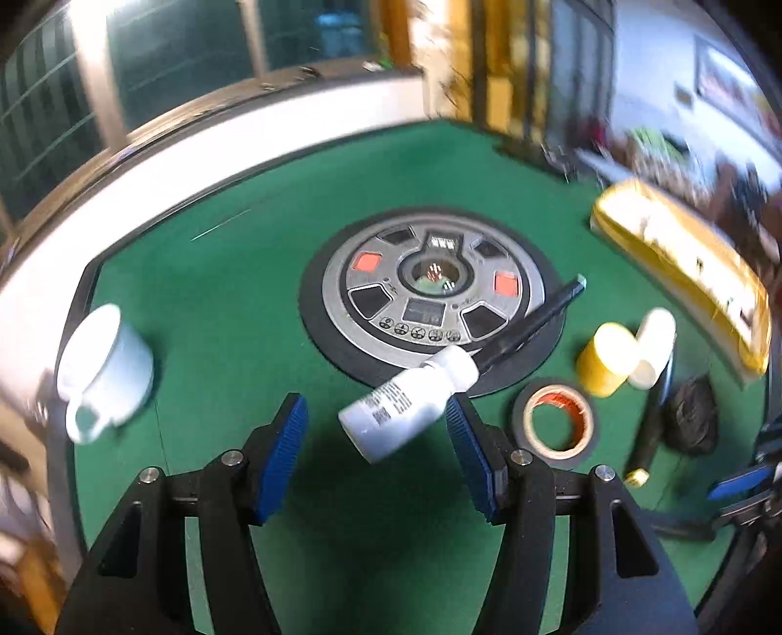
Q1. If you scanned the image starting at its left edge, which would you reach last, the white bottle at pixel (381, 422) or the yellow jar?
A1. the yellow jar

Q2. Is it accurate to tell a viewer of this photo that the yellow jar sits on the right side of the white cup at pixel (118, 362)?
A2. yes

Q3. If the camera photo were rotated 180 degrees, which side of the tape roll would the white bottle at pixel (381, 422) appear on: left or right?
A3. right

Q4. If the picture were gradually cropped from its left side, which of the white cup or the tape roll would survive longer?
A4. the tape roll

